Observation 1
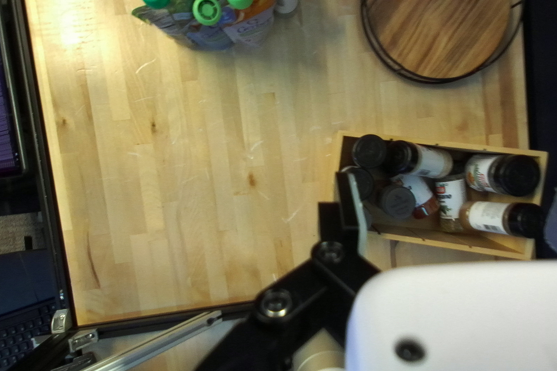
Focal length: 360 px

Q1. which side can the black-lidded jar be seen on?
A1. right

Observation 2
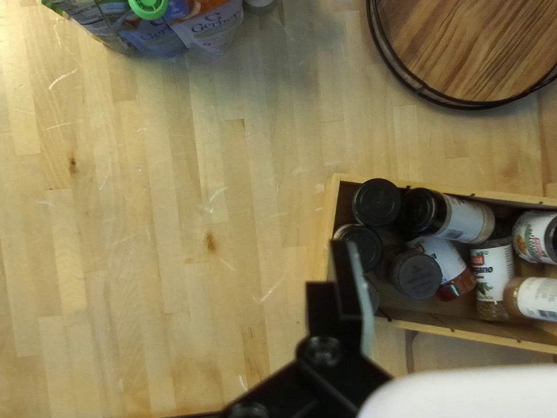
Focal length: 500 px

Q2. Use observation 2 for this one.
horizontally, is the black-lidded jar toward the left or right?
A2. right

